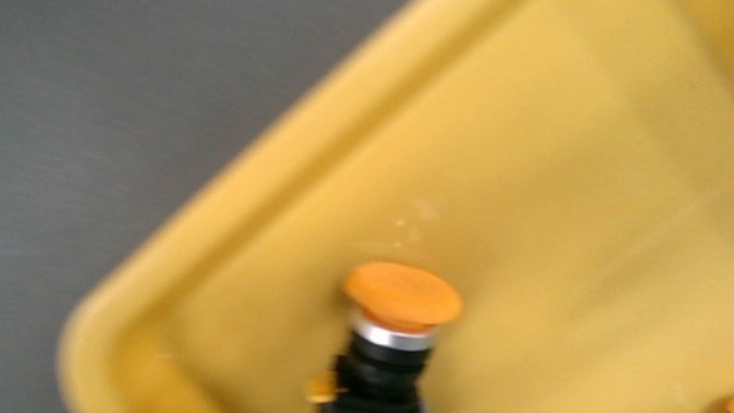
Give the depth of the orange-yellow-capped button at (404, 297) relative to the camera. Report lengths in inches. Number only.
7.5
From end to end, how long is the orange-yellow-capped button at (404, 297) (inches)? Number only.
1.6
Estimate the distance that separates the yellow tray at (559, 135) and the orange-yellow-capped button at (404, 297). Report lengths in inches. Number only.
3.1
